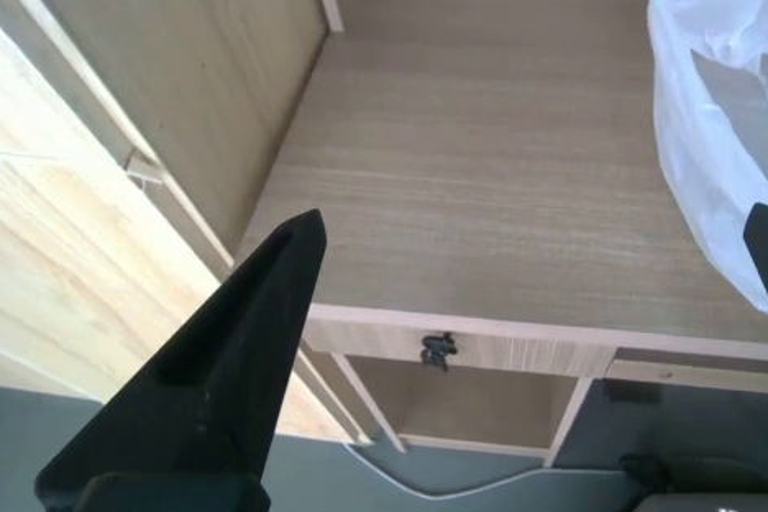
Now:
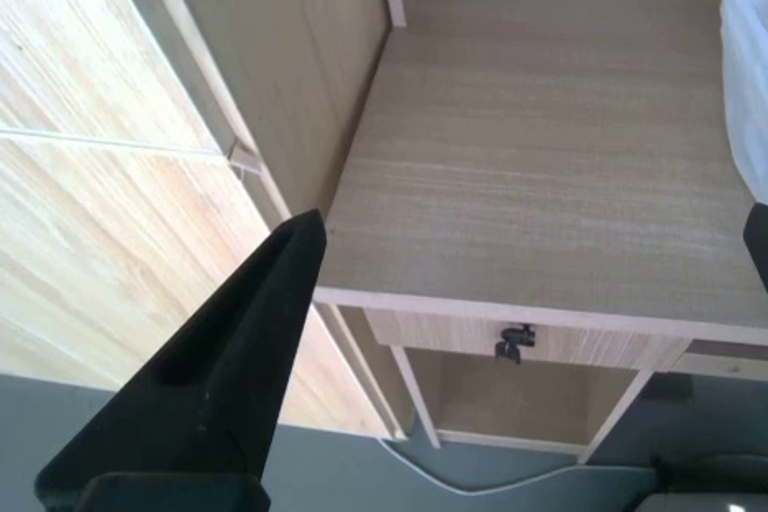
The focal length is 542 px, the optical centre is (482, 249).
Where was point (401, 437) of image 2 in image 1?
[365, 441]
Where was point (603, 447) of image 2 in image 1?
[563, 450]
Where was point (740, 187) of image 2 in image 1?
[666, 192]
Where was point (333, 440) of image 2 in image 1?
[300, 445]
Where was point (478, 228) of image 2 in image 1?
[397, 236]
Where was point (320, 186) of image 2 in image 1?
[243, 194]
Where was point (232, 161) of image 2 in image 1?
[130, 172]
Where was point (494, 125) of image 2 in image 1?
[423, 131]
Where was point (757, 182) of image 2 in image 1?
[678, 187]
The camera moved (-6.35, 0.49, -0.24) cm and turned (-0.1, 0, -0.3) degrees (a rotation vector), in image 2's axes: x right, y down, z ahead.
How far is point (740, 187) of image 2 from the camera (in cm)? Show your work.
Same point in image 1: (666, 192)
Lens distortion: small
Corrected for the turn = (666, 192) rotated by (0.1, 0, 0.3) degrees = (666, 192)
Shift in x = 666 - 740 = -74 px
Pixels from centre = 666 - 482 = 184 px
Depth = (focal length × move right - pixels from centre × move ahead) / shift = (542 × (-6.35) - 184 × (-0.24)) / (-74) = (-3441.7 - (-44.16)) / (-74) = -3397.54 / (-74) = 45.9 cm
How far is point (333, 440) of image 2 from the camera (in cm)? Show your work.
Same point in image 1: (300, 445)
Lens distortion: small
Corrected for the turn = (300, 445) rotated by (0.1, 0, 0.3) degrees = (299, 443)
Shift in x = 299 - 333 = -34 px
Pixels from centre = 299 - 482 = -183 px
Depth = (focal length × move right - pixels from centre × move ahead) / shift = (542 × (-6.35) - (-183) × (-0.24)) / (-34) = (-3441.7 - 43.92) / (-34) = -3485.62 / (-34) = 102.5 cm
